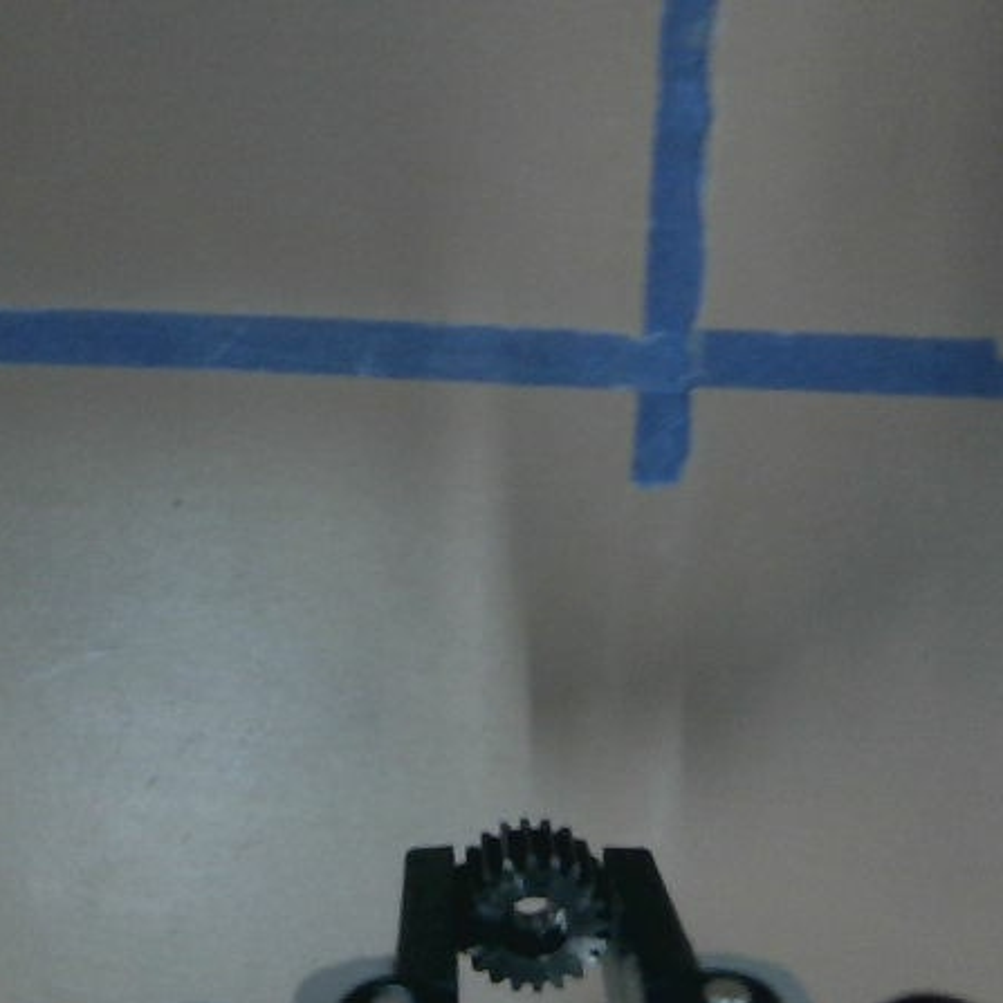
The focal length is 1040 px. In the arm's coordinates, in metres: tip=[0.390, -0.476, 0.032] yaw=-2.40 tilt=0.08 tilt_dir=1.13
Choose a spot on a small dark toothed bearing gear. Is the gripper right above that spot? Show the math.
Small dark toothed bearing gear: at (530, 909)
Spot straight below the gripper: (530, 921)
Gap right in the picture ≈ 0.000 m
Gap up in the picture ≈ 0.006 m
Picture right, in the arm's axes = (cos(yaw), sin(yaw)) = (cos(-2.40), sin(-2.40)) = (-0.737, -0.675)
Picture up, in the arm's axes = (-sin(yaw), cos(yaw)) = (0.675, -0.737)
Move = gap right * picture right + gap up * picture up = 0.000 * (-0.737, -0.675) + 0.006 * (0.675, -0.737) = (0.004, -0.004) m
Goal = tip + move = (0.390, -0.476) + (0.004, -0.004) = (0.394, -0.480) m
Distance to move = sqrt(0.004^2 + (-0.004)^2) = 0.006 m
Lined up (within 0.02 m)? 0.006 < 0.02, so yes
